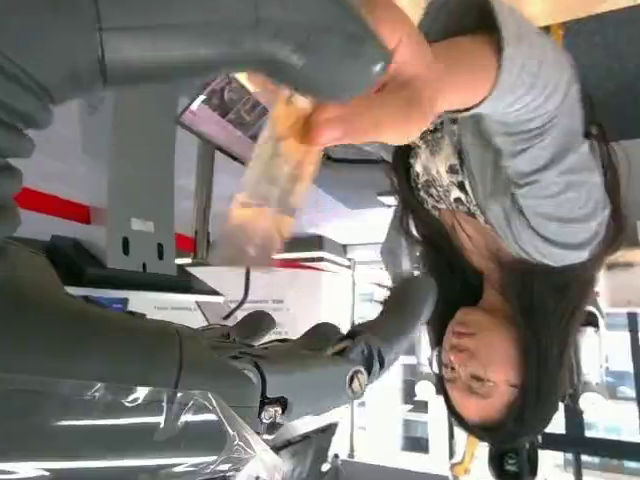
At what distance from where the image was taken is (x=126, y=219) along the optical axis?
40.54 inches

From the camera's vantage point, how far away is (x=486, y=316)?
28.30 inches

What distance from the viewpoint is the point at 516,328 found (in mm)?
696

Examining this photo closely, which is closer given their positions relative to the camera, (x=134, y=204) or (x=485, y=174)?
(x=485, y=174)

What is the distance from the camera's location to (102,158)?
1.060 metres

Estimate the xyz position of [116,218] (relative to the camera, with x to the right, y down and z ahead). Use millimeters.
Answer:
(-483, -51, 1009)

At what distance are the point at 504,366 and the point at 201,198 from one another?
3.456 ft

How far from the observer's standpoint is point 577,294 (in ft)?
2.172

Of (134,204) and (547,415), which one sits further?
(134,204)

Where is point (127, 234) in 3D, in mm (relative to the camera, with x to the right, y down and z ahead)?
(-462, -13, 1021)

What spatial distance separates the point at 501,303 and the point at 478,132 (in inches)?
11.76

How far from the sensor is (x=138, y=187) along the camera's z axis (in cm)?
108.1

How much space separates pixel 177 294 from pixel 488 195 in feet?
2.531

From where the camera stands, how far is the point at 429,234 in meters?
0.828

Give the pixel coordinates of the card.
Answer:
[269,175]

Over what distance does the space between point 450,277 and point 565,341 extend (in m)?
0.222

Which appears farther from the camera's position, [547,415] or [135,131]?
[135,131]

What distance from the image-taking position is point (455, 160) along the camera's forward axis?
64.2 centimetres
